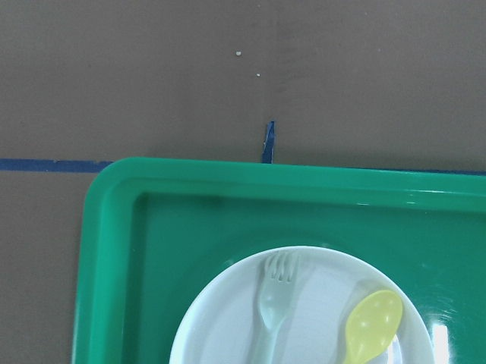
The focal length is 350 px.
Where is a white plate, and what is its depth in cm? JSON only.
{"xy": [215, 333], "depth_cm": 26.4}
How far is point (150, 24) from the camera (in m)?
0.284
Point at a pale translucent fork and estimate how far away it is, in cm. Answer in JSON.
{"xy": [277, 288], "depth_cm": 26.3}
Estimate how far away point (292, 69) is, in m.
0.279
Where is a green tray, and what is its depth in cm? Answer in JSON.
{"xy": [168, 223], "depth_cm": 27.4}
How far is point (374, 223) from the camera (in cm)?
27.1
